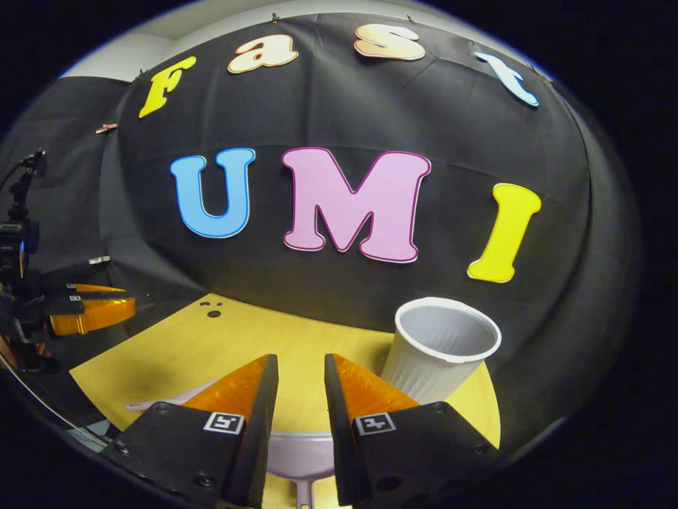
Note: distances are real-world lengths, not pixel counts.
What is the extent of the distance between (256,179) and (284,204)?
0.368 ft

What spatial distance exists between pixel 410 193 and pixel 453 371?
0.42 m

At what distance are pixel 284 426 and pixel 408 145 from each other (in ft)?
2.38

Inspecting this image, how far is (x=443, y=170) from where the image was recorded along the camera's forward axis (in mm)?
444

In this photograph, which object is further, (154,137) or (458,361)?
(154,137)

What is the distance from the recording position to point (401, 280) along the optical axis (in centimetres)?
58.6

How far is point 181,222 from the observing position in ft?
2.00

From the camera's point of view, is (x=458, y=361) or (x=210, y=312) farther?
(x=210, y=312)

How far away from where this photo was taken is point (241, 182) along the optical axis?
21.42 inches

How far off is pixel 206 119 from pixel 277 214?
40.9 centimetres

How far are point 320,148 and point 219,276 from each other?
0.58 m

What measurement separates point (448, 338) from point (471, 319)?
80 millimetres

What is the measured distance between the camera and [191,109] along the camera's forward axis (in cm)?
45.0

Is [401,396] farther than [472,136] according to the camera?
No

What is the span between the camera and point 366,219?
1.751 ft

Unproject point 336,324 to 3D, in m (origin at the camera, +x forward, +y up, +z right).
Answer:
(0.714, -0.262, -0.003)

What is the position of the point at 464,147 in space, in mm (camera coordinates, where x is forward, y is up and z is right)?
(406, 274, 299)

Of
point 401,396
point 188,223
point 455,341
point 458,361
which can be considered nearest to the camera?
point 401,396

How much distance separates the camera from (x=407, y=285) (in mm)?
590

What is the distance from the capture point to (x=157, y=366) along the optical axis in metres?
0.40

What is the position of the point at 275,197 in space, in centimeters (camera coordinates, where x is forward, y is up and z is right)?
(55.4, 16.9, -16.2)

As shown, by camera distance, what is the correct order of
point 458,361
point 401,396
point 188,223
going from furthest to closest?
point 188,223
point 458,361
point 401,396

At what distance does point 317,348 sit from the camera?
2.011 ft
